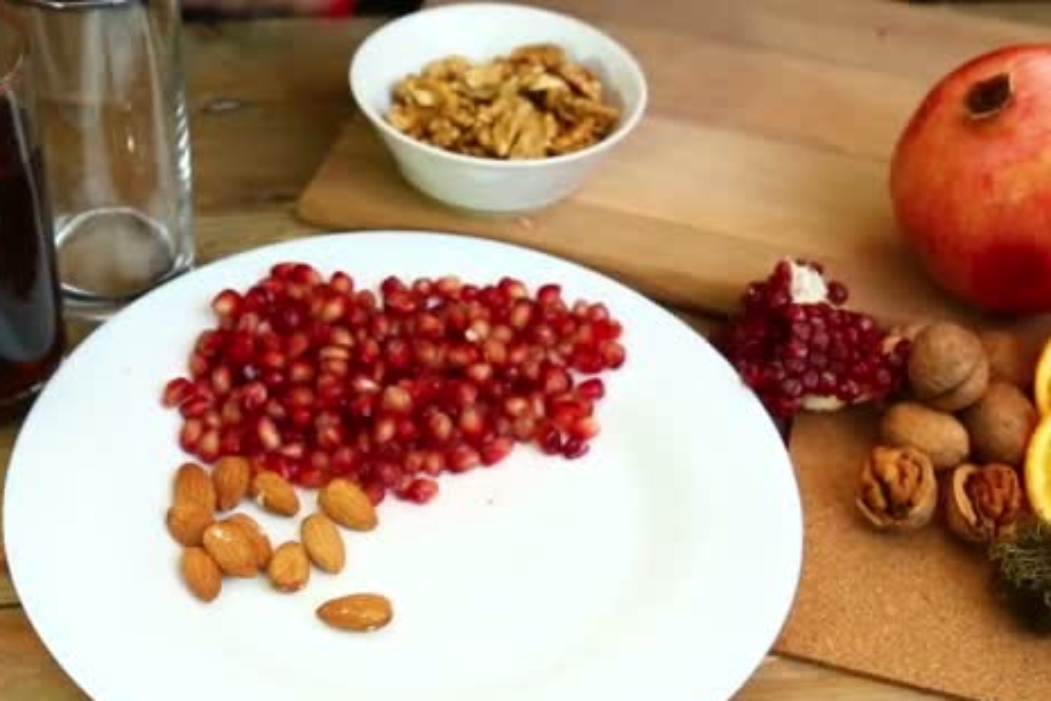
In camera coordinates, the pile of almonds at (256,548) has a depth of 29 inches.
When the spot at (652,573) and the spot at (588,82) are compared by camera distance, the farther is the spot at (588,82).
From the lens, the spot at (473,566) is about 29 inches away.
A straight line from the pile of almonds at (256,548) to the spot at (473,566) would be 3 inches long.
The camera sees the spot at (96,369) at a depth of 31 inches.
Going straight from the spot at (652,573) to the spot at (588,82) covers 9 inches.
